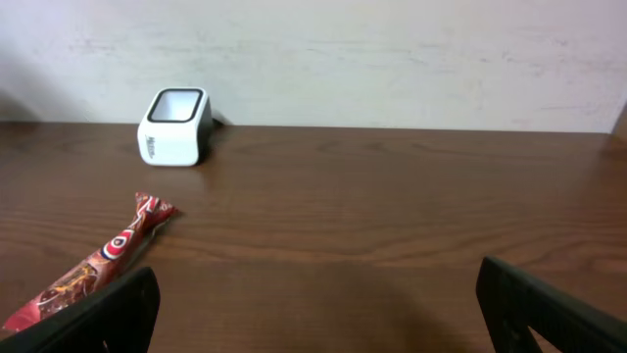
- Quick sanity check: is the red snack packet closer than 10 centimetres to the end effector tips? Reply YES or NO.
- NO
